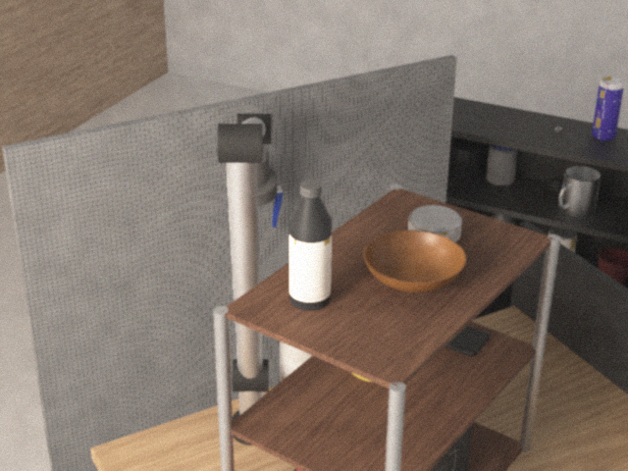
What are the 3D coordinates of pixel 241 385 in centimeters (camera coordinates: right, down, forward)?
(-12.8, 26.5, 190.1)

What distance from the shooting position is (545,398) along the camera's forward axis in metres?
2.088

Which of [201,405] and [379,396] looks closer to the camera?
[379,396]

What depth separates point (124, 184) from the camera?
2095mm

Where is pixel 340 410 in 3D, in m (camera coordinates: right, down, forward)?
(0.043, 0.277, 1.699)

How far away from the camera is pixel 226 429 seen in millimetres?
1651

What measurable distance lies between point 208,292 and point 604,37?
9.559ft

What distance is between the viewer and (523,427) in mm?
1933

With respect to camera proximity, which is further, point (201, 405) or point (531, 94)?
point (531, 94)

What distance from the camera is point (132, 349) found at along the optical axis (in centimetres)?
228.5

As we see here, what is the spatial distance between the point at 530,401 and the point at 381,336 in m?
0.514

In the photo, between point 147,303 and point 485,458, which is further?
point 147,303

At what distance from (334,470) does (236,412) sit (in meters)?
0.446

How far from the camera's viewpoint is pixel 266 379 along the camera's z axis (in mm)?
1898

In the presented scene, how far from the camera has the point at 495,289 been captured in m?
1.606

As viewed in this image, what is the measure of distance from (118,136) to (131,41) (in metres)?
3.473

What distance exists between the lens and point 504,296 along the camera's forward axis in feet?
10.337
